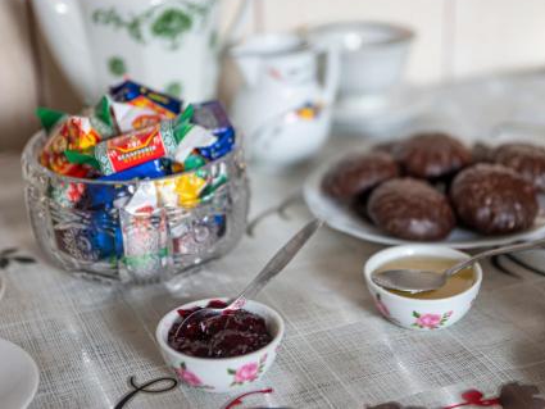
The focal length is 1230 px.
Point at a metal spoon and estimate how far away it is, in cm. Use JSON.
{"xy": [439, 278], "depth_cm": 79.3}
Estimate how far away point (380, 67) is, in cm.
109.5
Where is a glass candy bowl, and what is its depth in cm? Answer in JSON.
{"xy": [127, 230], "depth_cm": 80.0}
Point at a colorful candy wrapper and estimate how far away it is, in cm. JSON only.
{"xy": [144, 146], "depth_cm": 80.5}
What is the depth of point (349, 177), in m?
0.921
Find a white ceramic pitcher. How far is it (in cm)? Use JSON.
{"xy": [284, 98], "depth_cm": 102.0}
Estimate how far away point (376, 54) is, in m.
1.085
